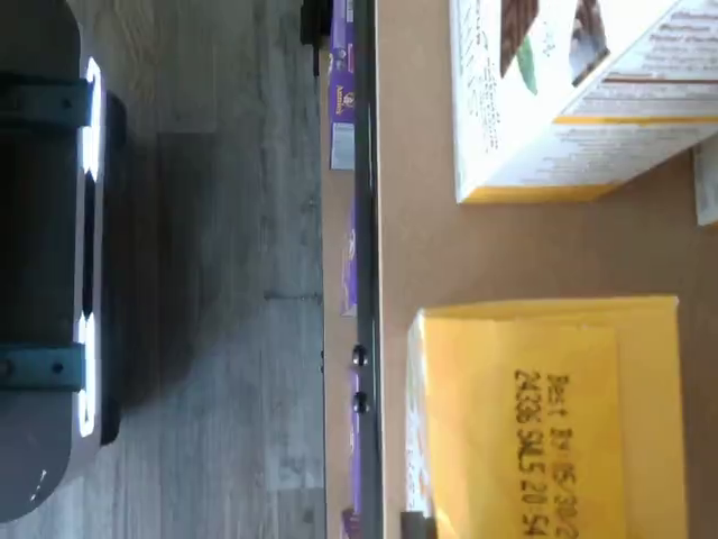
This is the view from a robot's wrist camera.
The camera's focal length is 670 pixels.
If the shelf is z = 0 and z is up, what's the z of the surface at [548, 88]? about 100 mm
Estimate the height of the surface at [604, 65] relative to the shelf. about 125 mm
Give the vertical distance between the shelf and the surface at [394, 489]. about 0 mm
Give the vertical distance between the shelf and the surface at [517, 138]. about 74 mm
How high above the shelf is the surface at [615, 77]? about 120 mm
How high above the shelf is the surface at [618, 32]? about 134 mm
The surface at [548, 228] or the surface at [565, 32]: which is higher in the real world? the surface at [565, 32]
